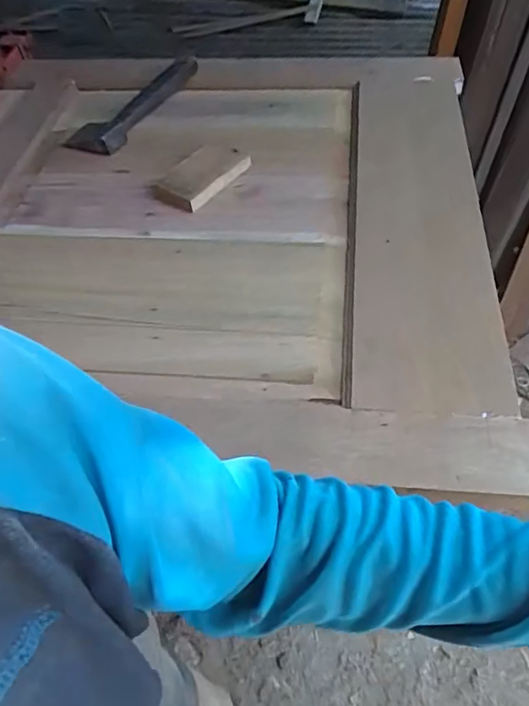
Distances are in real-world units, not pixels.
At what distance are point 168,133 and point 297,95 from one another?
275mm

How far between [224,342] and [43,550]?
52.7cm

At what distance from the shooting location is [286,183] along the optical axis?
94.0 cm

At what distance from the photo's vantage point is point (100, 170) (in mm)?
1028

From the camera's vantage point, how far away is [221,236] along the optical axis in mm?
860

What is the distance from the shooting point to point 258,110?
3.582 feet

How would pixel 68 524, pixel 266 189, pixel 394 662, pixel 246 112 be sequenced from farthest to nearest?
pixel 394 662 > pixel 246 112 > pixel 266 189 > pixel 68 524

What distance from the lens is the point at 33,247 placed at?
35.34 inches

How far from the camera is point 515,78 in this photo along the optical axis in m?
1.48

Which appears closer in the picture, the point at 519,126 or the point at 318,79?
the point at 318,79

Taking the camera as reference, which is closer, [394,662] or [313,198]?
[313,198]

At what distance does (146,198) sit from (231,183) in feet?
0.53

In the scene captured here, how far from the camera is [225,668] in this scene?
1.26 metres

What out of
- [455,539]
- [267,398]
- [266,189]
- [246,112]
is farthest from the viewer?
[246,112]

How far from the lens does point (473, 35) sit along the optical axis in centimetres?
139.5

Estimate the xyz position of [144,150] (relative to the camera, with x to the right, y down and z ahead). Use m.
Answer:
(-0.221, -0.373, 1.021)

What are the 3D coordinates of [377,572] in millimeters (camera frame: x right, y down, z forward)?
(65, 127, 315)

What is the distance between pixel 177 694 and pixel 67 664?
0.36 metres

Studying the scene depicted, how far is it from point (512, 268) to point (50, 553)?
1.83 meters

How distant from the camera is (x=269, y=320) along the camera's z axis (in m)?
0.74

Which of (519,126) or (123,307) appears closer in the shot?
(123,307)

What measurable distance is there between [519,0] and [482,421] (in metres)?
1.23

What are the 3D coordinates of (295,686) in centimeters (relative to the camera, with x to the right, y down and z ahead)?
(6.9, 74.8, 122.1)
